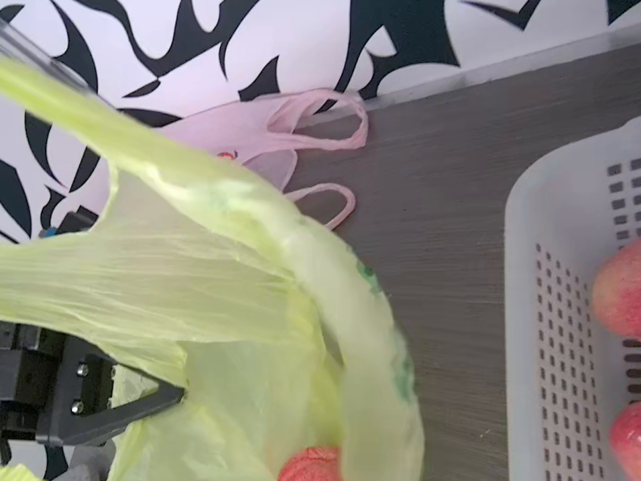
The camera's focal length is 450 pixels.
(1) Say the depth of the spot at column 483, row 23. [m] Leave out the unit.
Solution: 0.474
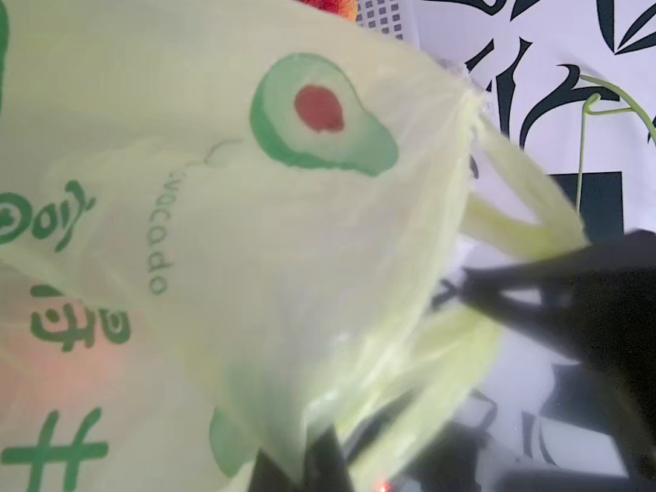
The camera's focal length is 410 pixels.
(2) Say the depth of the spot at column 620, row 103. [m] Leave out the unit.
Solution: 0.628
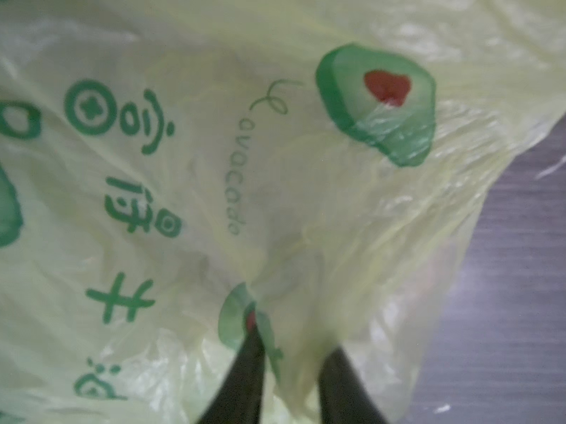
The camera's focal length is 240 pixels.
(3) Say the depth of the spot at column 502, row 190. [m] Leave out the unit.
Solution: 0.081
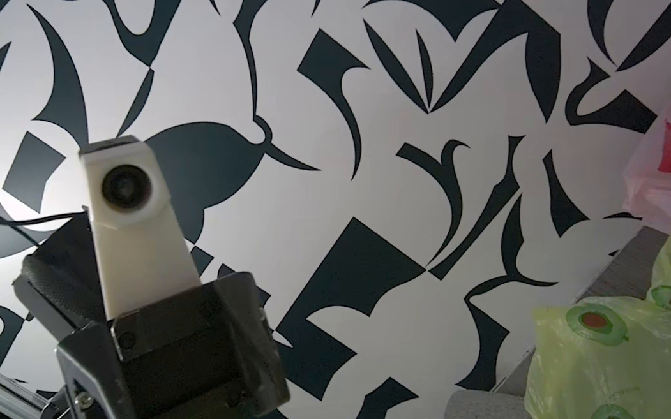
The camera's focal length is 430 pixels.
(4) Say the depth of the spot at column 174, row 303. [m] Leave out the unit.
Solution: 0.212
